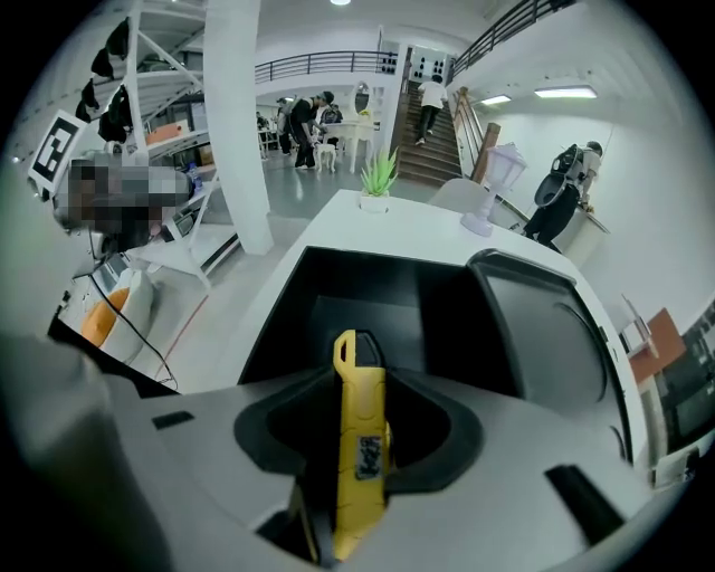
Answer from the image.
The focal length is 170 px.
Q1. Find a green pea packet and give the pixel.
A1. I'd need a view that shows the green pea packet, and this one doesn't.

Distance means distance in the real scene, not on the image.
Q2. Please give distance of point (232, 258) from point (320, 197). A rough figure will do.
A2. 4 ft

Q3. Give the pixel coordinates of the open black box.
A3. (369, 296)

